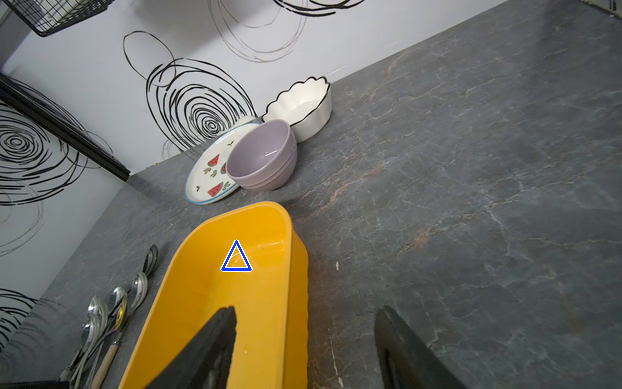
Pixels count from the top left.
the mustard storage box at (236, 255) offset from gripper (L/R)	Left: 3.8 in.
